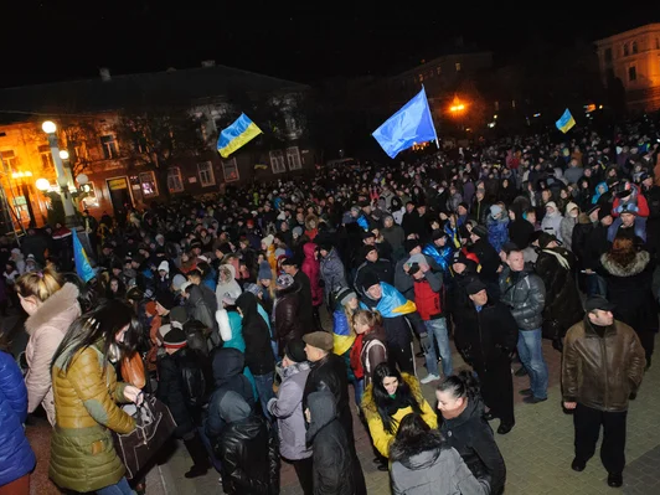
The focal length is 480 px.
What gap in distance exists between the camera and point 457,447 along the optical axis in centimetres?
336

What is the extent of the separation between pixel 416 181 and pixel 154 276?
13167 millimetres

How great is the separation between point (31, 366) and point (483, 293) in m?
4.28

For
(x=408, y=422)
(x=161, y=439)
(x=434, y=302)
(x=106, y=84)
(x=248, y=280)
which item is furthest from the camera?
(x=106, y=84)

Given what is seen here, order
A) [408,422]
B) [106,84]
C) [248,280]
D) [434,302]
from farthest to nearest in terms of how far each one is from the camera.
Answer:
1. [106,84]
2. [248,280]
3. [434,302]
4. [408,422]

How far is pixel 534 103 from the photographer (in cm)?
4759

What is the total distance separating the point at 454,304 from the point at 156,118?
35.5 meters

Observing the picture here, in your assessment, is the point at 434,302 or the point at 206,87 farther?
the point at 206,87

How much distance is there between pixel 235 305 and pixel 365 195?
11.6m

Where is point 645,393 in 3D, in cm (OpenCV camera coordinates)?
(379, 176, 573)

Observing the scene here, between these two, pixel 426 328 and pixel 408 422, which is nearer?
pixel 408 422

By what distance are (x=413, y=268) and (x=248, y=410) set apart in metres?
3.32

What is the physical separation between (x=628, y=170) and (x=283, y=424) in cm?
1421

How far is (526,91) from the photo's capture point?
47.7 meters

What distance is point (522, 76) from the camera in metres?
48.1

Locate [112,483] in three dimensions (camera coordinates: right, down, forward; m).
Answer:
(-1.54, 1.67, 3.38)

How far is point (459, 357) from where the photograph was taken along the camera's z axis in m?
7.54

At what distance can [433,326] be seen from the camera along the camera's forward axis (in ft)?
21.7

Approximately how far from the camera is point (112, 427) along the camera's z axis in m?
3.22

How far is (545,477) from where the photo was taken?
4668mm

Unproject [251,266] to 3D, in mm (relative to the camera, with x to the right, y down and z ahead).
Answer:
(-1599, 377, 9688)

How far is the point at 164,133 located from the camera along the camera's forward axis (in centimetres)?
3681

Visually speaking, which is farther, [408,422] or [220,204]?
[220,204]
